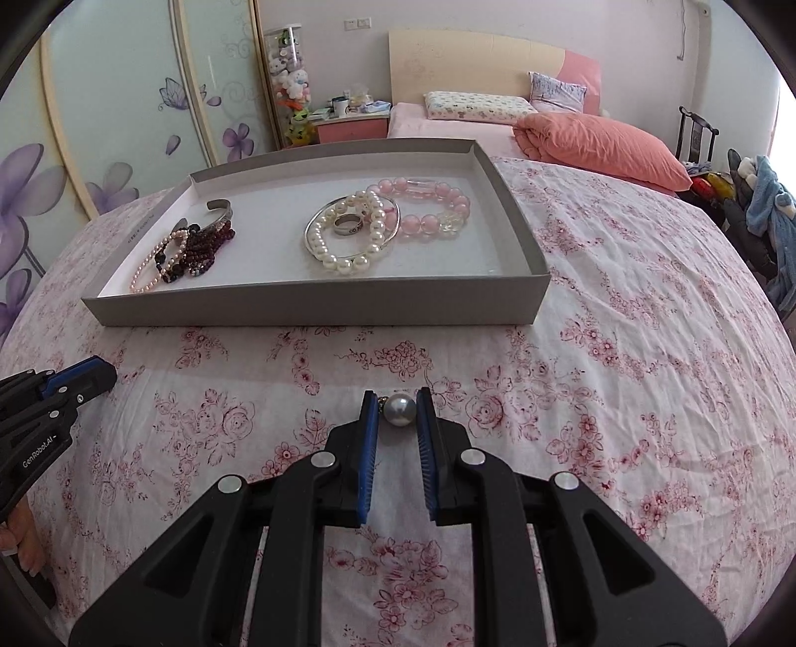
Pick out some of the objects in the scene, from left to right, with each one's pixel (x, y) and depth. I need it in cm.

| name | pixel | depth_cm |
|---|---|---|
| dark red bead bracelet | [201, 246] | 20.1 |
| pink nightstand | [357, 126] | 156.7 |
| white pearl bracelet | [382, 213] | 18.5 |
| white patterned pillow | [440, 105] | 135.6 |
| pink bead bracelet | [456, 213] | 20.5 |
| gray tray | [496, 271] | 17.7 |
| white patterned pillow | [548, 94] | 137.4 |
| pink pillow | [592, 143] | 76.6 |

